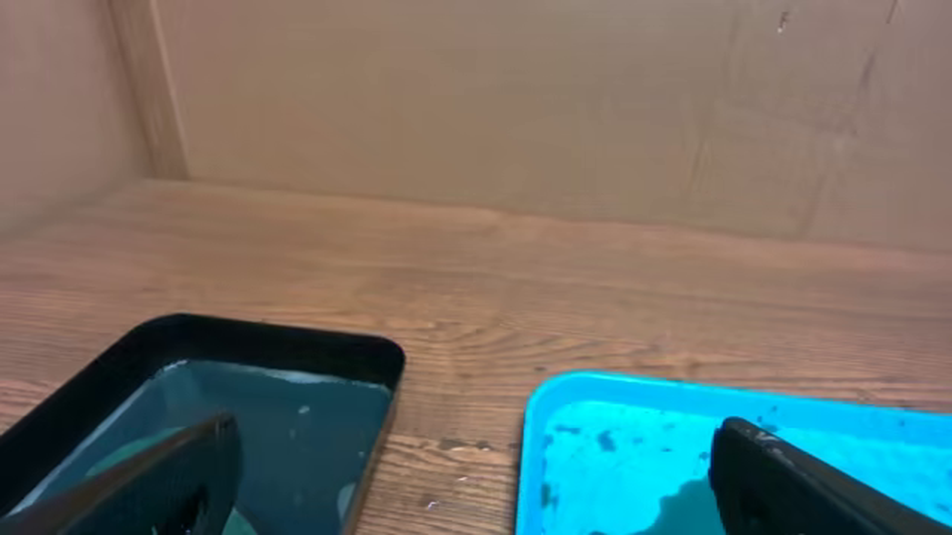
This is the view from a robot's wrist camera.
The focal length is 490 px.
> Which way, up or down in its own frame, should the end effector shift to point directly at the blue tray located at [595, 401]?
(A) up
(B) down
(B)
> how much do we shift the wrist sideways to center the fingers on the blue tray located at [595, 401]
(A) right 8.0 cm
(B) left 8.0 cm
(A)
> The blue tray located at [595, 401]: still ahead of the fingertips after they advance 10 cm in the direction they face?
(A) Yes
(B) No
(A)
